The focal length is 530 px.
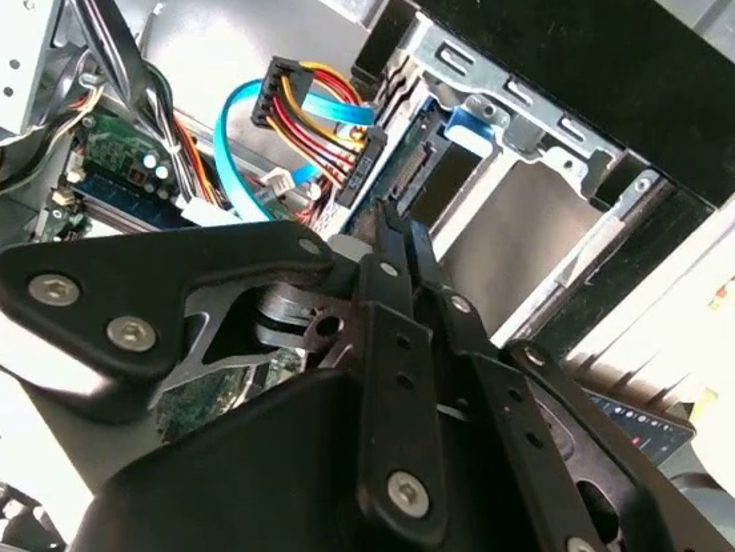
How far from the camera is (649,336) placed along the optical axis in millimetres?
426

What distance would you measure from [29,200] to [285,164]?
7.12 inches

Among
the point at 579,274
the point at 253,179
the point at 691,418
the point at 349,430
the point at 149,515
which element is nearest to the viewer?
the point at 149,515

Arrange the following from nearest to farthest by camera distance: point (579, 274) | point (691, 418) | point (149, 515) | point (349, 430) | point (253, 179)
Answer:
point (149, 515) → point (349, 430) → point (579, 274) → point (253, 179) → point (691, 418)

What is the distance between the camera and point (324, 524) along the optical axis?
6.4 centimetres

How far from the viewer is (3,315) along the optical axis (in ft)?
0.213

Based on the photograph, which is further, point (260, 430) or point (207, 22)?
point (207, 22)

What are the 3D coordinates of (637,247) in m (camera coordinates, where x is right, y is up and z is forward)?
(0.095, 0.010, 0.187)

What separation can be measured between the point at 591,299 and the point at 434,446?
0.145m

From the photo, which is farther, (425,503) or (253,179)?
(253,179)

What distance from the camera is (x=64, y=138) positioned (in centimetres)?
32.5

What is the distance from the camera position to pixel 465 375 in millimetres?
101

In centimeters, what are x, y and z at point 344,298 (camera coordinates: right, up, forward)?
(-0.5, -0.5, 11.4)

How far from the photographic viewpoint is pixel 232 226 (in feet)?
0.344

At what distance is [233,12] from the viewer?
30.5cm

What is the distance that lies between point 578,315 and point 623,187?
1.97 inches

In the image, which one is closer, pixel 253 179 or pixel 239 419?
pixel 239 419

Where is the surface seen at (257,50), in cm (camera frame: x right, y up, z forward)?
(-6.7, 13.7, 31.6)

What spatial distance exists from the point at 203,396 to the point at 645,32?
39.4 centimetres

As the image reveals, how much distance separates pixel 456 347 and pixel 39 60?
0.527 feet

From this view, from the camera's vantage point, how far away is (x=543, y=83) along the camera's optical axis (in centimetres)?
15.8

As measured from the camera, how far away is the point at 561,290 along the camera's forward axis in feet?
0.665

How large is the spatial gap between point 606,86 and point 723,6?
8.63 inches
